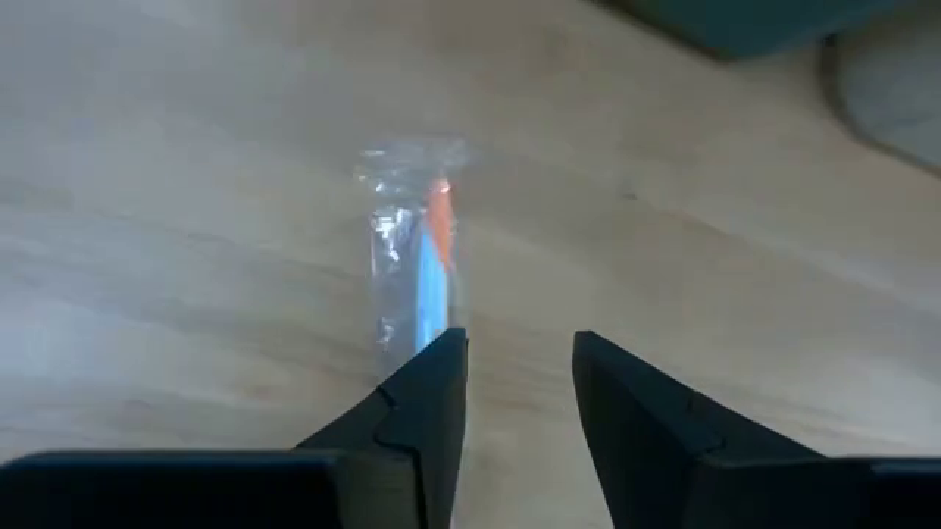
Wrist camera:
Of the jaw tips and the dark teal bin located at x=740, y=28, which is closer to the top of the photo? The dark teal bin located at x=740, y=28
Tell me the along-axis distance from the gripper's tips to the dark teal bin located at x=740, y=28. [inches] Roughly 2.6 in
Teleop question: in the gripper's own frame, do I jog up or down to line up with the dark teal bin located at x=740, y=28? Up
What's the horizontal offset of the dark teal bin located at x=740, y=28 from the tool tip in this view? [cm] Right 7.2 cm
